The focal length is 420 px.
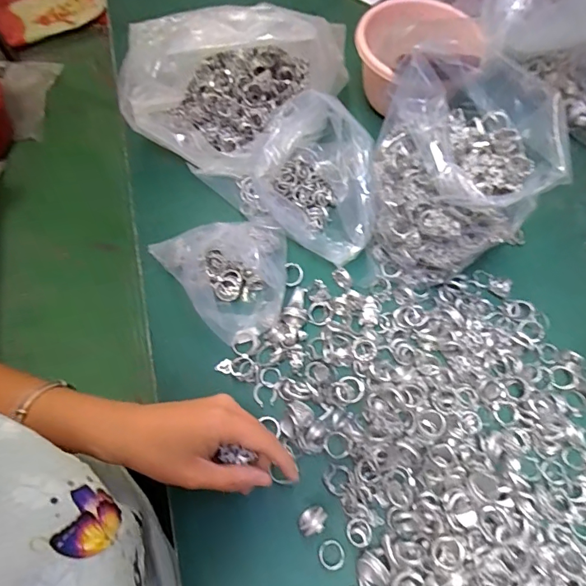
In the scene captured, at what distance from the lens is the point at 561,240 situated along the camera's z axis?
0.47 metres

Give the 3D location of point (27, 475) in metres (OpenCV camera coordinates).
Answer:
(-0.138, 0.095, 0.224)

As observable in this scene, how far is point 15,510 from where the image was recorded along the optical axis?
20.9cm

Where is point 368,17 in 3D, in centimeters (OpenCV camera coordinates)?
(8.6, -31.5, 47.7)

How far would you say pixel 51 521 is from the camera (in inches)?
8.53

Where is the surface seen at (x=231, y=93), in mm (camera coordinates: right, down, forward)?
(-70, -226, 476)

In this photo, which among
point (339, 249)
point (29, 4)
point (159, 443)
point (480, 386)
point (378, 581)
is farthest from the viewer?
point (29, 4)

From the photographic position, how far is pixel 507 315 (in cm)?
42.7

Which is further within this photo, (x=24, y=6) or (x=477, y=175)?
(x=24, y=6)

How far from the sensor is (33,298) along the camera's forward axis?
4.055 feet

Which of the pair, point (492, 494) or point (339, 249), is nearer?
point (492, 494)

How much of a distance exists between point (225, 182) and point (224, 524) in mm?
332

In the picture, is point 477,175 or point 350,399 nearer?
point 477,175

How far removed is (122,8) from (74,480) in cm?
68.9

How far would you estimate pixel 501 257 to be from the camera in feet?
1.53

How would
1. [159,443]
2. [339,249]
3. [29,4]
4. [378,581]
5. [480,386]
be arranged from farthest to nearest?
1. [29,4]
2. [339,249]
3. [480,386]
4. [378,581]
5. [159,443]

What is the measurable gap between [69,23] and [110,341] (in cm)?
111.0

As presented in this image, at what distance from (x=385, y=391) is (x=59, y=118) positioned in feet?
4.44

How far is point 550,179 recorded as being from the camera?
0.31 meters

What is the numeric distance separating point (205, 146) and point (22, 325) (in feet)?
3.41

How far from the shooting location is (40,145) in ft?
4.14

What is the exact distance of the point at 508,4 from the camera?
48.5cm

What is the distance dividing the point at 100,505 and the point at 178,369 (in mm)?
203
